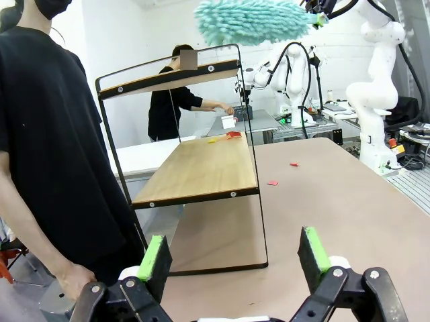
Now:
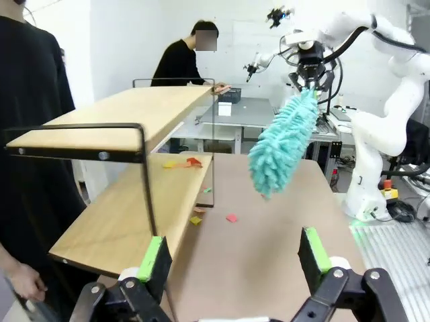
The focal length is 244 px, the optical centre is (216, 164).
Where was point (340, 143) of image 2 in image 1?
[340, 130]
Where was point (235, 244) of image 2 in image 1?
[284, 198]
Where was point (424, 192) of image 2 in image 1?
[425, 140]
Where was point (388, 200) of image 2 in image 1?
[397, 155]
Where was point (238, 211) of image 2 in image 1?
[276, 178]
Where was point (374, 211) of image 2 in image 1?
[388, 164]
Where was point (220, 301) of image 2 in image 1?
[290, 235]
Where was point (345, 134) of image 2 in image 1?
[343, 121]
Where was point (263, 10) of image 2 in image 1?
hidden
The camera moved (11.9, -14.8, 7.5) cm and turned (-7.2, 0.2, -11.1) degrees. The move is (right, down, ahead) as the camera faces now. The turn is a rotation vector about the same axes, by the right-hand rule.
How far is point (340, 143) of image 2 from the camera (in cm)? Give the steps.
Match in image 1: (340, 130)
Lens distortion: too large to triangulate
Depth by eye ≈ 179.3 cm
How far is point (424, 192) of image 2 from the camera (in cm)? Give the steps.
Match in image 1: (425, 140)
Lens distortion: too large to triangulate
Depth by eye ≈ 79.3 cm
